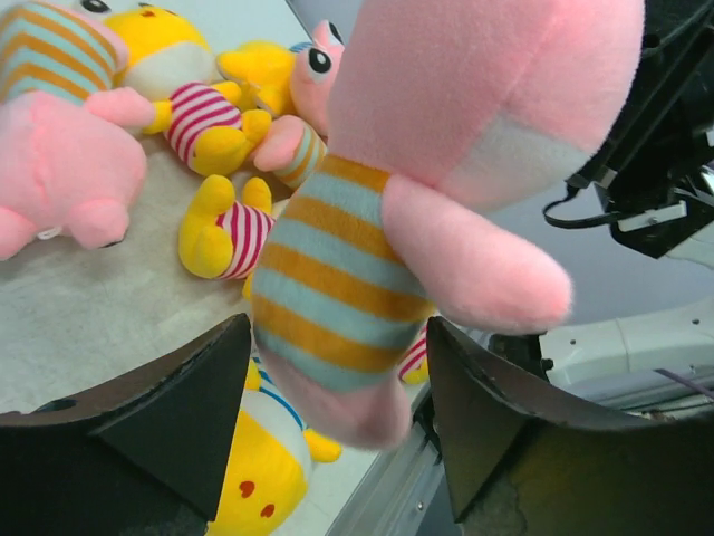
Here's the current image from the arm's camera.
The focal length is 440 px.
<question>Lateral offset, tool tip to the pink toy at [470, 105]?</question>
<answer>right 34 mm</answer>
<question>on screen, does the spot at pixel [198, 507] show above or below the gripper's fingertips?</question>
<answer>below</answer>
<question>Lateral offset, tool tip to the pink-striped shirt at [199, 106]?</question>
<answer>left 152 mm</answer>
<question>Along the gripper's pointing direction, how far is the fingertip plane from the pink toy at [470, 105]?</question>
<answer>about 24 mm</answer>
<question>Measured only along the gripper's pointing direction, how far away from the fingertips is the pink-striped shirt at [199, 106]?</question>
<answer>about 313 mm</answer>
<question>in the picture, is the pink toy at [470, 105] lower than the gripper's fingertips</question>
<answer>no</answer>
